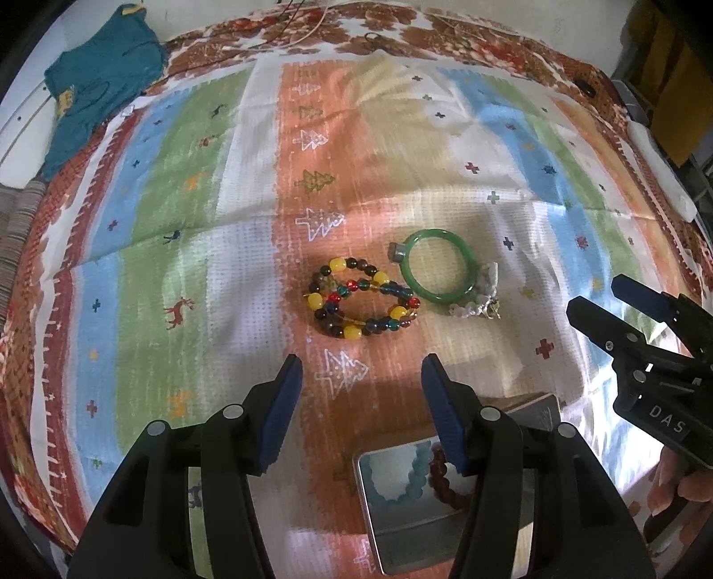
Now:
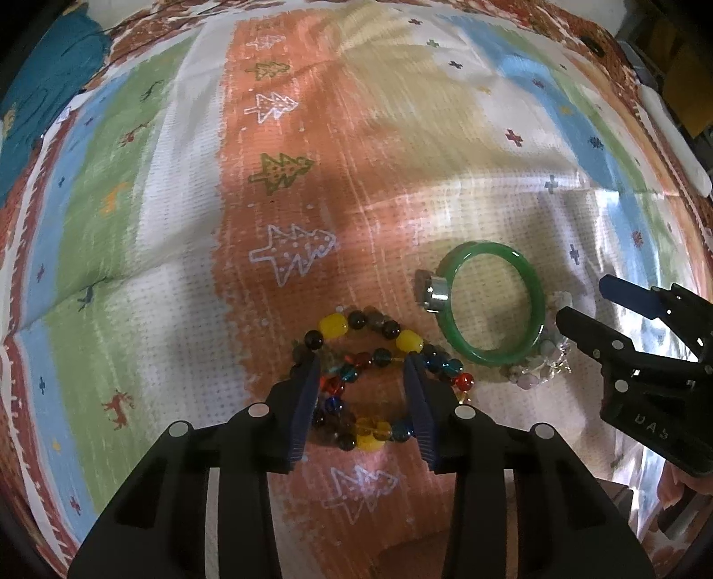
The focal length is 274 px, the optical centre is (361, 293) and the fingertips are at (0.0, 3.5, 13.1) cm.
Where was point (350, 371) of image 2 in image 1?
[345, 290]
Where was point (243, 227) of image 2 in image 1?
[291, 207]
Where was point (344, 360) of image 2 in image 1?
[341, 286]
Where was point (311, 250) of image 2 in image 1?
[330, 222]
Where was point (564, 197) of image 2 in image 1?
[504, 206]
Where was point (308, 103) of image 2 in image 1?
[334, 140]
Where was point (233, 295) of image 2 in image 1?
[281, 243]
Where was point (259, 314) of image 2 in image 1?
[295, 256]
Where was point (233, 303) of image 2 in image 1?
[280, 248]
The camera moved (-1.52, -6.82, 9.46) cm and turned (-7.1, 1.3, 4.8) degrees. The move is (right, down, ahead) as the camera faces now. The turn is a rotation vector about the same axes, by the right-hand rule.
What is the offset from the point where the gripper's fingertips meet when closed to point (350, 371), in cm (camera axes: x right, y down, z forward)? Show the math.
Same point in image 1: (345, 290)
Lens distortion: small
Without the rotation = (345, 290) rotated by (7.1, -1.3, -4.8) degrees = (337, 257)
Parallax in y = 257 - 371 = -114 px
Pixels from centre = 257 - 293 = -36 px
Depth = (focal length × move down - pixels from centre × move ahead) / parallax = (274 × (-6.82) - (-36) × 9.46) / (-114) = (-1868.68 - (-340.56)) / (-114) = -1528.12 / (-114) = 13.4 cm
Right of the camera = (x - centre x) × depth / focal length = (350 - 361) × 13.4 / 274 = -0.5 cm
Down from the camera = (y - centre y) × depth / focal length = (371 - 293) × 13.4 / 274 = 3.8 cm
From the fingertips = (right, down, depth) - fingertips = (-0.5, 3.8, 13.4) - (0.0, 3.5, 13.1) = (-0.5, 0.3, 0.3) cm
Between the fingers? yes
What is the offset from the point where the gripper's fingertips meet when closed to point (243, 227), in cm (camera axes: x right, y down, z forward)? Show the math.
Same point in image 1: (291, 207)
Lens distortion: small
Without the rotation = (291, 207) rotated by (7.1, -1.3, -4.8) degrees = (272, 174)
Parallax in y = 174 - 227 = -53 px
Pixels from centre = 174 - 293 = -119 px
Depth = (focal length × move down - pixels from centre × move ahead) / parallax = (274 × (-6.82) - (-119) × 9.46) / (-53) = (-1868.68 - (-1125.74)) / (-53) = -742.94 / (-53) = 14.0 cm
Right of the camera ≈ -6.6 cm
Down from the camera ≈ -3.7 cm
From the fingertips = (right, down, depth) - fingertips = (-6.6, -3.7, 14.0) - (0.0, 3.5, 13.1) = (-6.6, -7.2, 0.9) cm
Between the fingers? no
